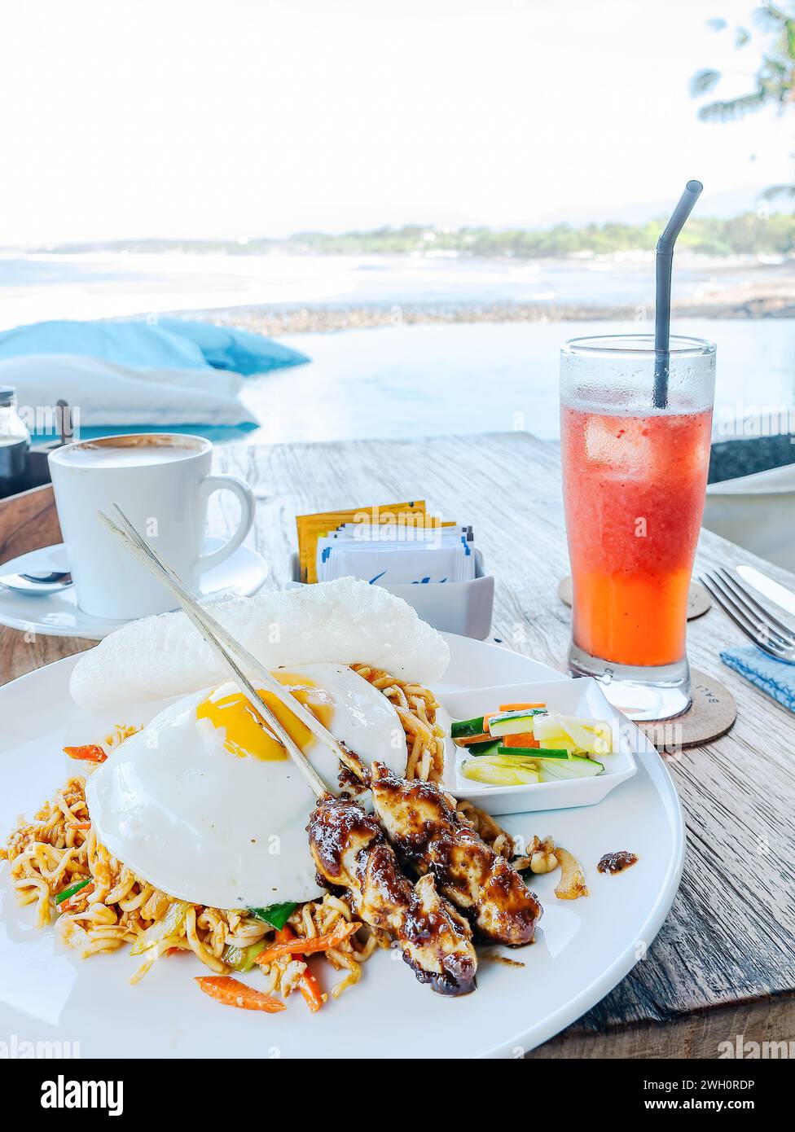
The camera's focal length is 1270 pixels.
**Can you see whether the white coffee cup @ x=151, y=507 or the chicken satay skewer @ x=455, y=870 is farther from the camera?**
The white coffee cup

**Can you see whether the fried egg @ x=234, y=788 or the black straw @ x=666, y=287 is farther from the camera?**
The black straw

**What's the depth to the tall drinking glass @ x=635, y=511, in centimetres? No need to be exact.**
53cm

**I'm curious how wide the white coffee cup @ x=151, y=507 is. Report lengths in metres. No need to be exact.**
0.09m

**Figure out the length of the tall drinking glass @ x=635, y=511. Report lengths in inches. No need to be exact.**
6in

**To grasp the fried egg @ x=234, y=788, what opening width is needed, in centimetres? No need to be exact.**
10cm

